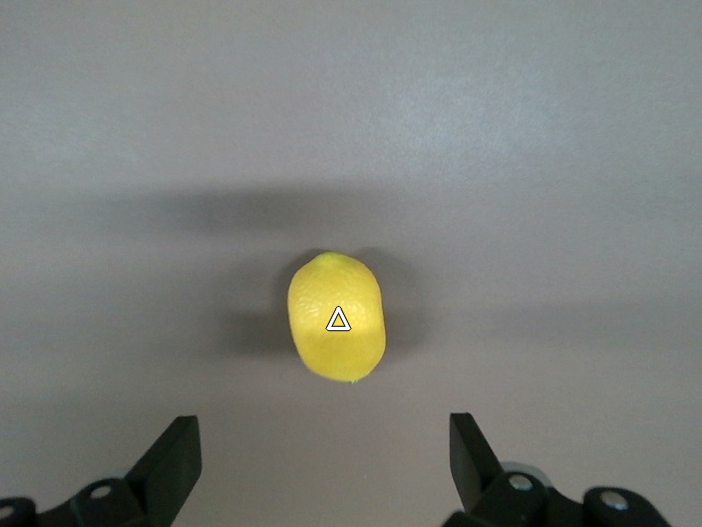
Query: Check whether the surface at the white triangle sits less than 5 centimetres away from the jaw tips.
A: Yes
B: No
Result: B
